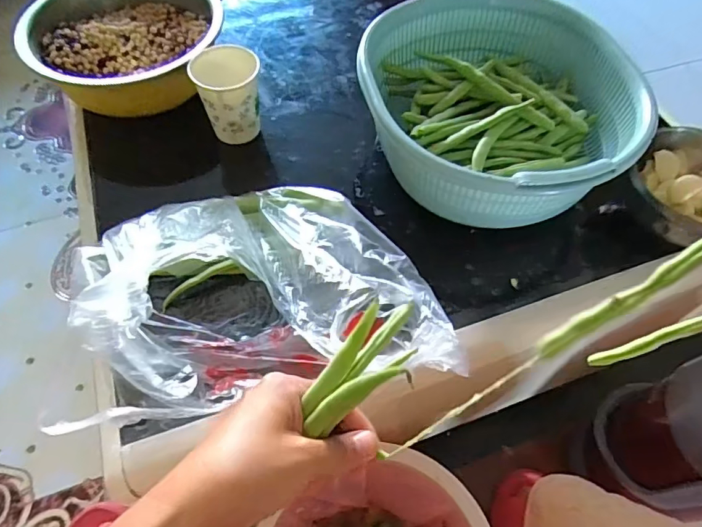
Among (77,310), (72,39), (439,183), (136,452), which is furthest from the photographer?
(72,39)

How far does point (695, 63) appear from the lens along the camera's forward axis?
66.67 inches

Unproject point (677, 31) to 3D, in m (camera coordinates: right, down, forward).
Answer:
(1.140, -0.810, 1.699)

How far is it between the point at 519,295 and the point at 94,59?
54.2cm

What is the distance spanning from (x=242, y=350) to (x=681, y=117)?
2.047m

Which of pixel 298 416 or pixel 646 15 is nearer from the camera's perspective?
pixel 298 416

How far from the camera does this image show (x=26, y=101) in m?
1.106

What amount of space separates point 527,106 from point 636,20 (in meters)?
1.713

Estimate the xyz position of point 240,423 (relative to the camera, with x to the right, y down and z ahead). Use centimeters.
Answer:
(-5.7, 8.3, 25.2)

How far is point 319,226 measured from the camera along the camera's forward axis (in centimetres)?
44.6

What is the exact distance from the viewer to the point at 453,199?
450mm

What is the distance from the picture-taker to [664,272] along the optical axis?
0.796ft

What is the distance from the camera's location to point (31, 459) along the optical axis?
2.396ft

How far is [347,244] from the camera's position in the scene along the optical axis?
1.370 ft

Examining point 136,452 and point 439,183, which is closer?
point 136,452

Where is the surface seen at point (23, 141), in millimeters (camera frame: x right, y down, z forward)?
(-715, -266, 1062)

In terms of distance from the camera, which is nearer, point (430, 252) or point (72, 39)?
point (430, 252)

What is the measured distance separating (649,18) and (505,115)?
5.629 feet

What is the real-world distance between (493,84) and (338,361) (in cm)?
36.5

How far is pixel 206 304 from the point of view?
46.3cm

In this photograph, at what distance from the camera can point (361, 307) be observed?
0.358 meters

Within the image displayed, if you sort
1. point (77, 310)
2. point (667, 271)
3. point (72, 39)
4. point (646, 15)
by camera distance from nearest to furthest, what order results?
point (667, 271)
point (77, 310)
point (72, 39)
point (646, 15)

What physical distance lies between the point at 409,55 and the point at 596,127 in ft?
0.716
